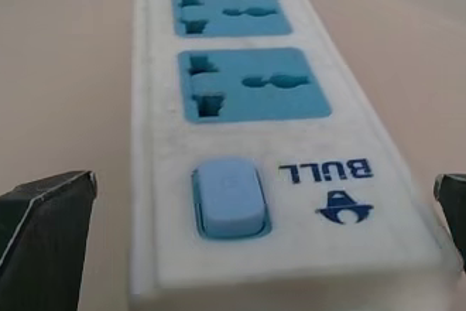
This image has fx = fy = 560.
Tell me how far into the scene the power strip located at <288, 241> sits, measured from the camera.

approx. 8.8 cm

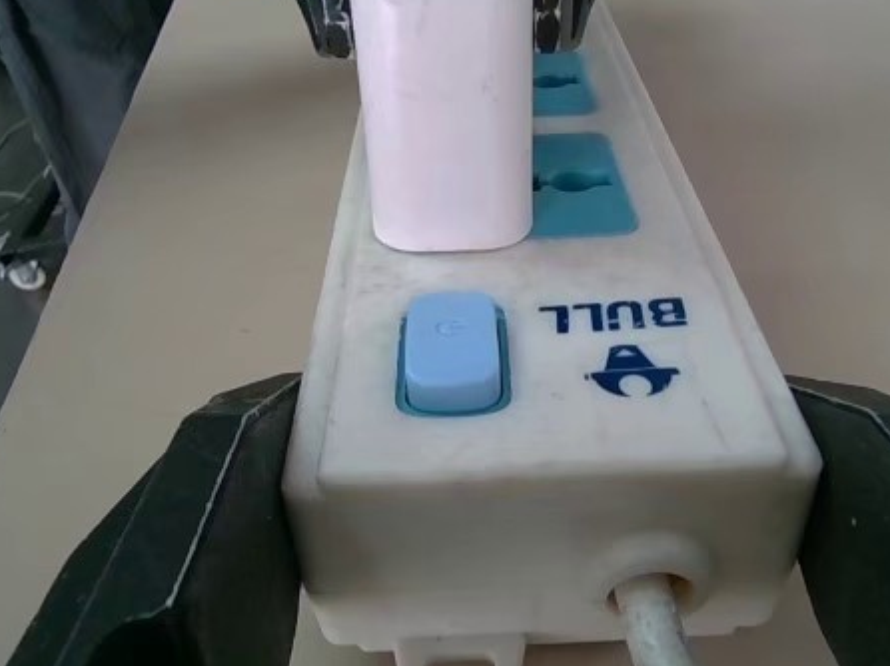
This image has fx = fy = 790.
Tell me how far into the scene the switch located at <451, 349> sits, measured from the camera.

approx. 8.9 cm

